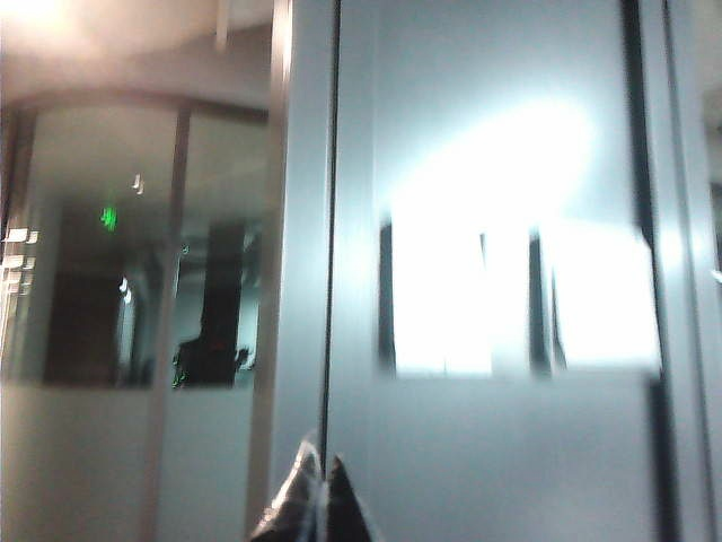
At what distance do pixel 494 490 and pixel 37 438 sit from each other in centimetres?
271.5

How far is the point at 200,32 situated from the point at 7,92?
2.967 ft

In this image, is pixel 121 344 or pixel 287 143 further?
pixel 121 344

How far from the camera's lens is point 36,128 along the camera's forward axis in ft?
8.12

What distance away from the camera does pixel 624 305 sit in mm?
341

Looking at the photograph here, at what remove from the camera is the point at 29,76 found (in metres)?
2.15

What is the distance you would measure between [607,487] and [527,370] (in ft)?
0.33

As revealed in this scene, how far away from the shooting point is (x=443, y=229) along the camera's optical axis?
1.052 feet

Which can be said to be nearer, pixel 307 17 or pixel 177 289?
pixel 307 17

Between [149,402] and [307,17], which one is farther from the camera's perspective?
[149,402]

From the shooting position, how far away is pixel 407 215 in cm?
31.5

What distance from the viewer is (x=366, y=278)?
0.28 metres

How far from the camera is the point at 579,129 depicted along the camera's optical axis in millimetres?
370

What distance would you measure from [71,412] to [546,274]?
2.70 m

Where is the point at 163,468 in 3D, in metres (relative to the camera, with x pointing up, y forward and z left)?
(-0.965, 2.540, 1.024)

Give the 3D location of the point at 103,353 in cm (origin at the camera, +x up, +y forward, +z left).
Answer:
(-39.9, 252.0, 130.8)

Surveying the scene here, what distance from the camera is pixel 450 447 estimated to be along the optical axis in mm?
310

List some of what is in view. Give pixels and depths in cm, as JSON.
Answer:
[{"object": "grey wall panel", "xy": [496, 453], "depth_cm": 32.0}]
